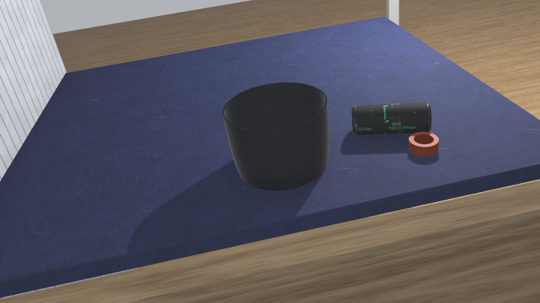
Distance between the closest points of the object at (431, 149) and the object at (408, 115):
1.0 cm
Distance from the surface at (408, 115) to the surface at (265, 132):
27.5 cm
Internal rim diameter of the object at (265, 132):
16.3 cm
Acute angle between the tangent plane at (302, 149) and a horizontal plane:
88 degrees
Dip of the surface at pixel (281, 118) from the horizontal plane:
86 degrees
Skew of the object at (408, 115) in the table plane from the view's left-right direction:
9 degrees
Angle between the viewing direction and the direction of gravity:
58 degrees
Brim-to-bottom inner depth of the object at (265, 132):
10.9 cm
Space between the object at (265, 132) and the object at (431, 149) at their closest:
13.3 cm
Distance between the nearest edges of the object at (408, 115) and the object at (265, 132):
5.7 cm
